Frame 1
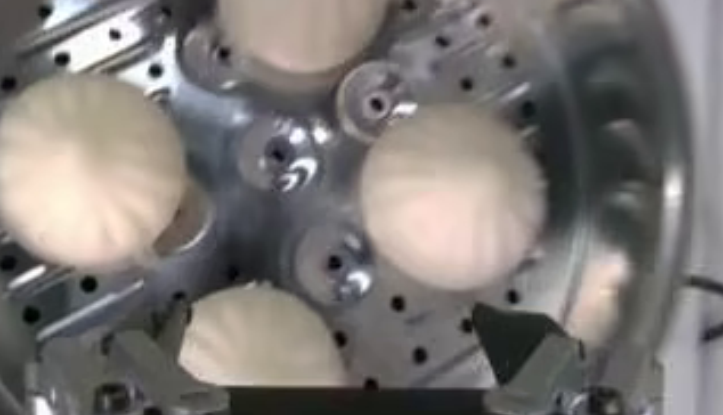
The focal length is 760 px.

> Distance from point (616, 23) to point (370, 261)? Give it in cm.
13.6 centimetres
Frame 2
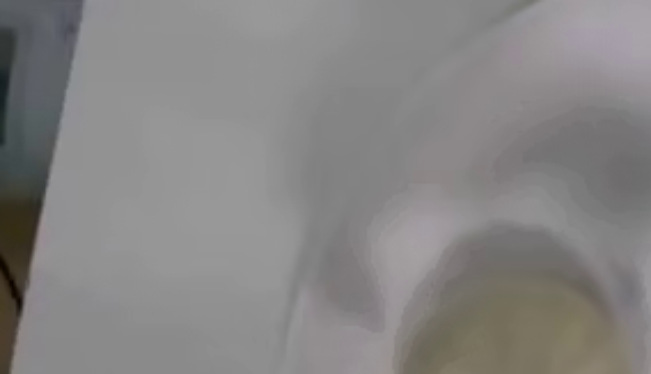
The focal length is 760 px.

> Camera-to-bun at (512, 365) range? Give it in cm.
25.8 centimetres
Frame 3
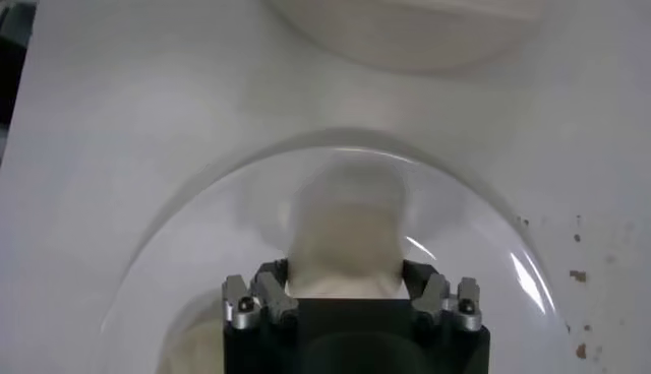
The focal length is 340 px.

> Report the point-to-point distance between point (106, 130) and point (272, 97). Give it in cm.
12.6 centimetres
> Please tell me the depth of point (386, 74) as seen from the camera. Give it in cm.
27.7 centimetres
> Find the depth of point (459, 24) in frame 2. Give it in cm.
28.2 centimetres
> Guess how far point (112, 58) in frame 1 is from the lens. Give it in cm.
31.2 centimetres
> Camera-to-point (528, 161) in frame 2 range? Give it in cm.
26.4 centimetres
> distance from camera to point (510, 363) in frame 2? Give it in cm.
25.8 centimetres
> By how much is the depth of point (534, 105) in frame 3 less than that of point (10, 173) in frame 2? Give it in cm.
62.8 centimetres
